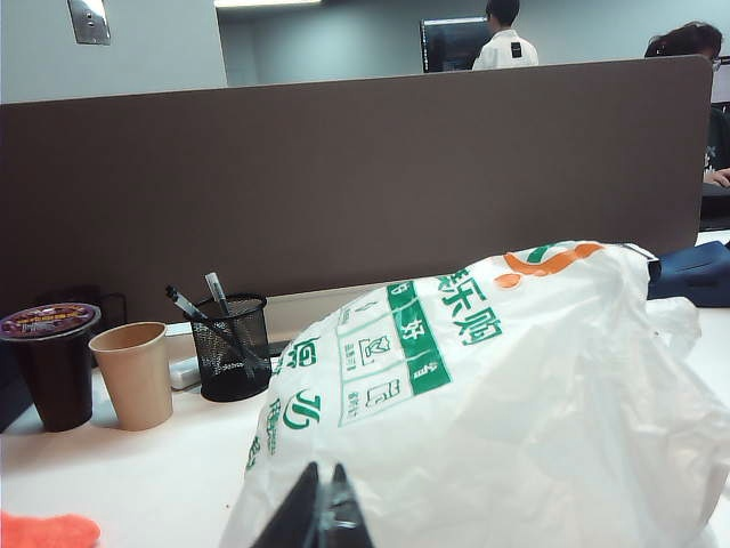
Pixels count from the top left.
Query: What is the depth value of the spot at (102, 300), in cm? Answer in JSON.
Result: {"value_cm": 72.0}
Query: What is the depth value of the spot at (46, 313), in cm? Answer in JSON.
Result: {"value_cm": 53.9}
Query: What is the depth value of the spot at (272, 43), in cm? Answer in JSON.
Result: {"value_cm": 526.1}
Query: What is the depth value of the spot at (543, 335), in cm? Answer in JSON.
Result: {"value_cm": 28.3}
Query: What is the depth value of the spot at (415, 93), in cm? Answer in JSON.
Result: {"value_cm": 73.5}
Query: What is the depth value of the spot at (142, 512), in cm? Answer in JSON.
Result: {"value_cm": 41.0}
